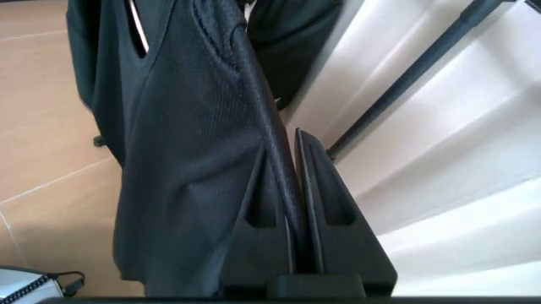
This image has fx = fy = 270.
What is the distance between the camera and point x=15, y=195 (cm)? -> 95.7 cm.
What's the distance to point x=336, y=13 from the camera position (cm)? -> 55.3 cm.
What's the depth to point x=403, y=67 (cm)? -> 55.6 cm.
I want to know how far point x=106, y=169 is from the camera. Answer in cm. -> 111.6 cm.
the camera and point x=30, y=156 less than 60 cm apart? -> No.
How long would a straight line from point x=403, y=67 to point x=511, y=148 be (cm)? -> 24.1 cm.
